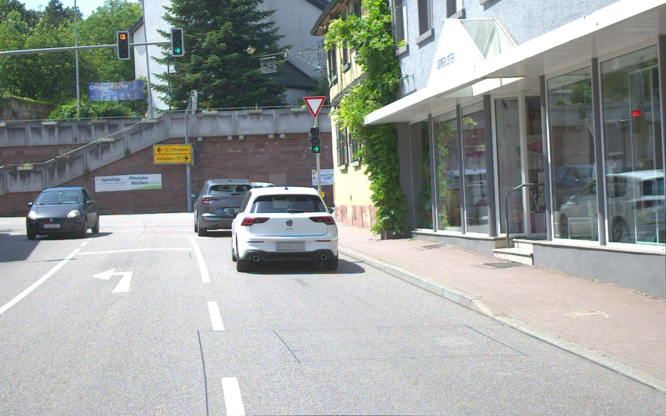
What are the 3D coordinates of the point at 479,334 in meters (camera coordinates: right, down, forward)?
(1.51, 1.32, 12.05)

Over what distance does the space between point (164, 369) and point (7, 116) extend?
66.7 metres

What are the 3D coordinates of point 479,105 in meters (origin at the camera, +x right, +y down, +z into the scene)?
(2.71, -1.77, 21.57)

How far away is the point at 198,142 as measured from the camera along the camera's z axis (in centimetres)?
6300

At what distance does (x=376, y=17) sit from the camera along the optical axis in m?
30.0

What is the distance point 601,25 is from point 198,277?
8852mm

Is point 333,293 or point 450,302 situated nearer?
point 450,302

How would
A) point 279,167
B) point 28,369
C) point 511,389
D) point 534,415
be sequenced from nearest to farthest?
point 534,415 < point 511,389 < point 28,369 < point 279,167

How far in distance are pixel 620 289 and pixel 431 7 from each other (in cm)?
1096

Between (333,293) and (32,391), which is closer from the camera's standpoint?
(32,391)

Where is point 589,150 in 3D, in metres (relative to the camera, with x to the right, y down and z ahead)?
(3.76, -0.77, 17.30)

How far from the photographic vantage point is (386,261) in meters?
21.1

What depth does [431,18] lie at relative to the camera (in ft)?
79.2

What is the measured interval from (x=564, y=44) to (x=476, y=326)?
350 cm

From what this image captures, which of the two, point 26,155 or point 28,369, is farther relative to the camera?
point 26,155

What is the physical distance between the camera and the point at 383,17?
87.5 feet

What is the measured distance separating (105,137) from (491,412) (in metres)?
59.4

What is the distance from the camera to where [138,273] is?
20159 millimetres

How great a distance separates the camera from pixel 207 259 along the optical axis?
23.6 meters

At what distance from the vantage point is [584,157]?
17.4 meters

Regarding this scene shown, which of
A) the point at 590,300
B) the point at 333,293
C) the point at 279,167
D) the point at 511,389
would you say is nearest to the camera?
the point at 511,389

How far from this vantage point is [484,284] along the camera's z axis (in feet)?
52.9

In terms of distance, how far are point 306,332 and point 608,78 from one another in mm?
5621
